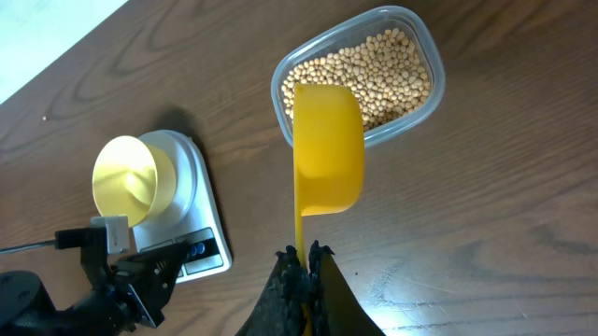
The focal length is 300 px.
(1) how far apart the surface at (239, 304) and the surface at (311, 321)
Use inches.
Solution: I get 15.2 in.
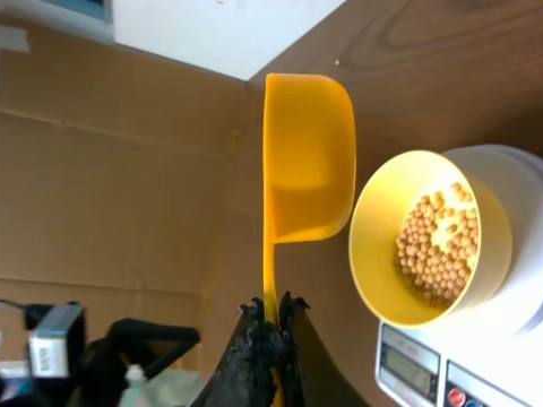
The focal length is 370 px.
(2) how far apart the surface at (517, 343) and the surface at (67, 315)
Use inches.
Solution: I get 12.5 in.
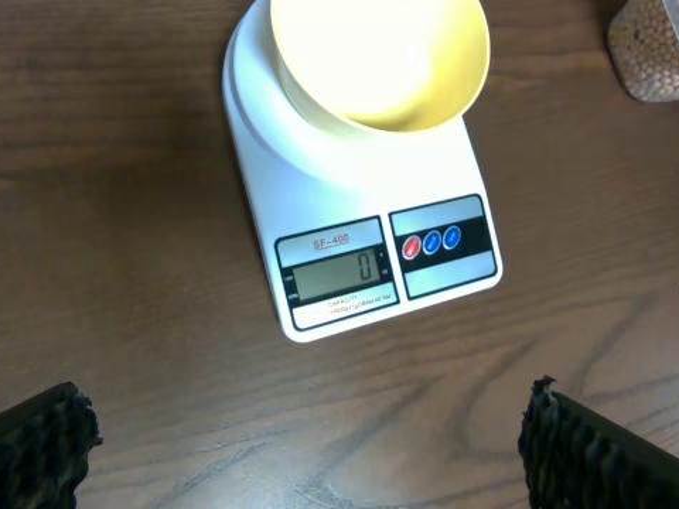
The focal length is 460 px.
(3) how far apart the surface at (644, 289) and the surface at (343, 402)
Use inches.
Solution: I get 9.8 in.
